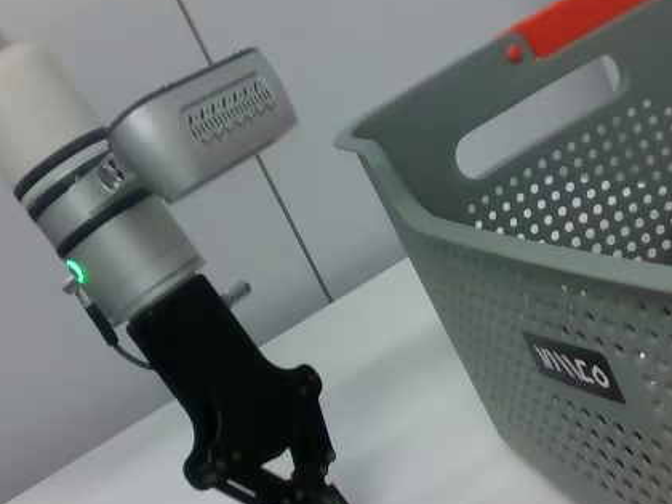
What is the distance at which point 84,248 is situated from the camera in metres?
0.468

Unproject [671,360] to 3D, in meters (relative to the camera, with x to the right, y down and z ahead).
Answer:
(0.103, 0.034, 0.304)

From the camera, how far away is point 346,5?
2.894ft

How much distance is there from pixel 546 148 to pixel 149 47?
40.3cm

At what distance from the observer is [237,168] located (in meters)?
0.876

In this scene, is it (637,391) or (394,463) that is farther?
(394,463)

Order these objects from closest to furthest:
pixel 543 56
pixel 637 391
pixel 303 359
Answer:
pixel 637 391, pixel 543 56, pixel 303 359

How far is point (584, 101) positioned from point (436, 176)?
1.542 feet

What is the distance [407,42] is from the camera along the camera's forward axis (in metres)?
0.908

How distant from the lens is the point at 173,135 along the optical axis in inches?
16.90

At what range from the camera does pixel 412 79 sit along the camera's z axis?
3.009 ft

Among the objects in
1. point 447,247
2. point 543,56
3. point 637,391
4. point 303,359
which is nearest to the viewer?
point 637,391

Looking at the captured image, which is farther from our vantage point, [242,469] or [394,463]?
[394,463]

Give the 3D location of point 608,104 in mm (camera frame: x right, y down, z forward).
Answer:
(155, -84, 567)

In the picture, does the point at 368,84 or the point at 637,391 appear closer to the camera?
the point at 637,391

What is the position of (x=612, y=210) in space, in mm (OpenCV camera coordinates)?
(161, -24, 580)

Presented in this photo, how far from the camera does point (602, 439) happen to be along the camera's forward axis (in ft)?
1.249

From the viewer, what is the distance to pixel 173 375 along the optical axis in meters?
0.467

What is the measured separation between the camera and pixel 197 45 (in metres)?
0.845

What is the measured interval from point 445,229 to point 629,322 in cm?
10.6

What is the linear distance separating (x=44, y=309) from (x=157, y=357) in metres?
0.408

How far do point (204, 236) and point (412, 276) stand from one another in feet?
0.638

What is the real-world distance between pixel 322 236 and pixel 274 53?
0.572 feet
